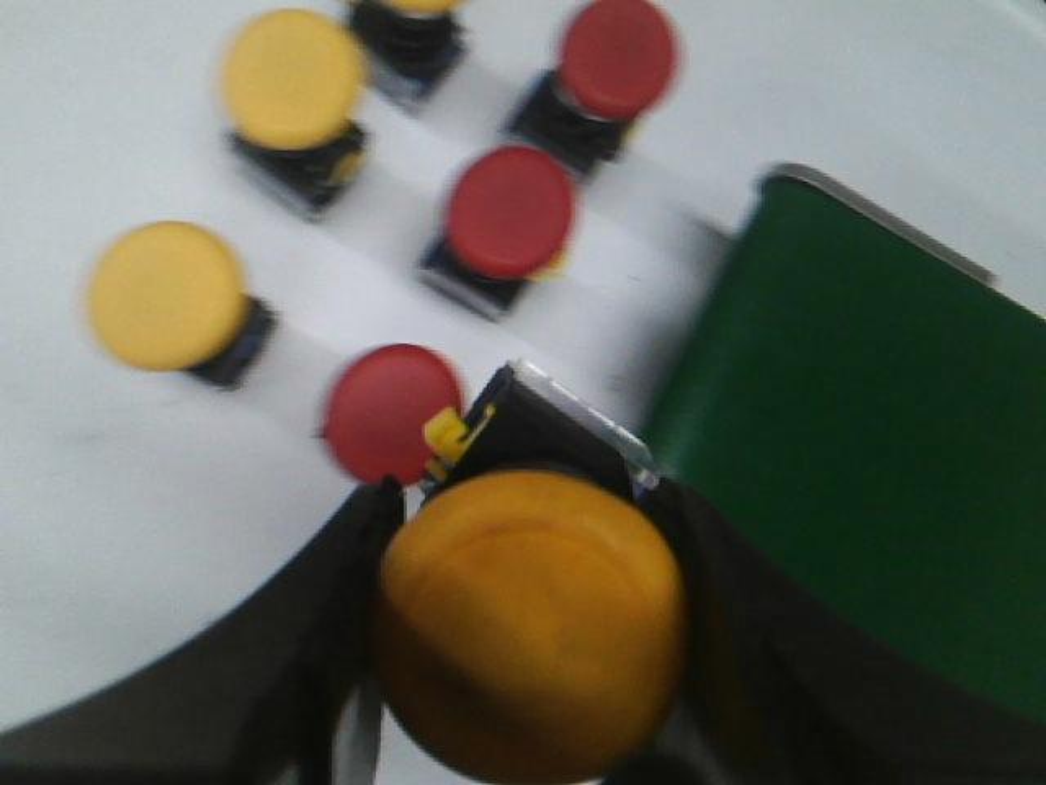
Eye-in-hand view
Q1. Does the red button at pixel (510, 213) have a width smaller than 7 centimetres? Return a boolean.
A1. True

Q2. Taking the red button at pixel (510, 213) as the fixed target, in which direction, right or left, must the yellow button at pixel (169, 303) travel within the frame?
A2. Right.

